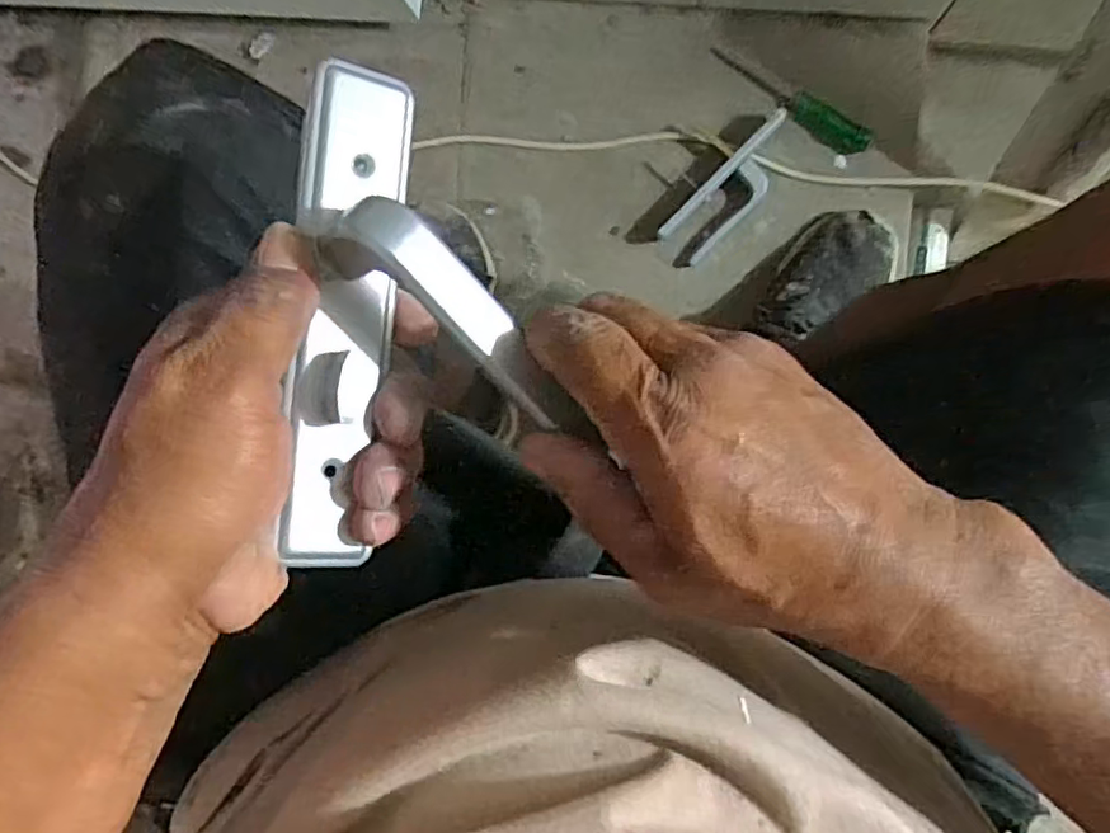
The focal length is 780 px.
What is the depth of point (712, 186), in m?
0.81
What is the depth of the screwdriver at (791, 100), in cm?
80.0
